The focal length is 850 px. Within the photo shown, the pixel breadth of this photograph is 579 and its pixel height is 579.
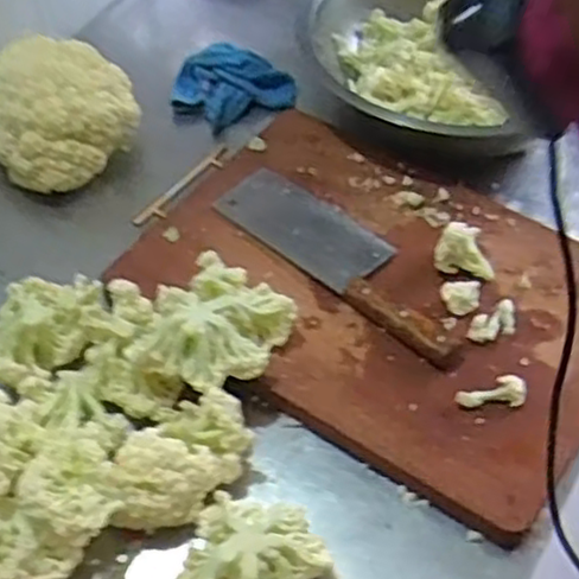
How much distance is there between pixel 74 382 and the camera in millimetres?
746

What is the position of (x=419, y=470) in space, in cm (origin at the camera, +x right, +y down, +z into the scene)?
(11.3, 15.7, 71.5)

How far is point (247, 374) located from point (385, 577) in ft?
0.687

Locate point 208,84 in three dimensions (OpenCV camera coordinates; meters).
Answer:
(-0.093, -0.237, 1.042)

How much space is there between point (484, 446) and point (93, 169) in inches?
20.48

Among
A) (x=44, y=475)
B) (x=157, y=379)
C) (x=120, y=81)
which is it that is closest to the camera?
(x=44, y=475)

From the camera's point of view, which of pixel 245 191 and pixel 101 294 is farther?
pixel 245 191

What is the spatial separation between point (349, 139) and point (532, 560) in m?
0.516

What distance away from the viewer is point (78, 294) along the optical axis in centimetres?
82.0

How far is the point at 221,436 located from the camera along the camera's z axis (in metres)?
0.708

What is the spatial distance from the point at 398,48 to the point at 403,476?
0.580 meters

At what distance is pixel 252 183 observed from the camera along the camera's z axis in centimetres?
91.8

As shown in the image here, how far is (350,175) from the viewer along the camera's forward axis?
0.937 metres

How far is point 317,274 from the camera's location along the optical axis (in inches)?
33.51

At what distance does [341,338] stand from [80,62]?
411 millimetres

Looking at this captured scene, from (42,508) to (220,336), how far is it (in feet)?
0.663

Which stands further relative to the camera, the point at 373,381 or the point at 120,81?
the point at 120,81

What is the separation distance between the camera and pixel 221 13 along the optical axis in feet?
4.203

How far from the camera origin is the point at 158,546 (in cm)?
71.1

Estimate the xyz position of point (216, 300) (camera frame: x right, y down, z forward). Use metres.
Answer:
(-0.062, 0.012, 0.742)

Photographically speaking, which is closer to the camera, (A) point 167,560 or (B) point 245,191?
(A) point 167,560

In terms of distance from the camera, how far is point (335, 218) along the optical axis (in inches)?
35.52

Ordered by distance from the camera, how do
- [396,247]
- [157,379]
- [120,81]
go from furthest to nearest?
[120,81] > [396,247] > [157,379]
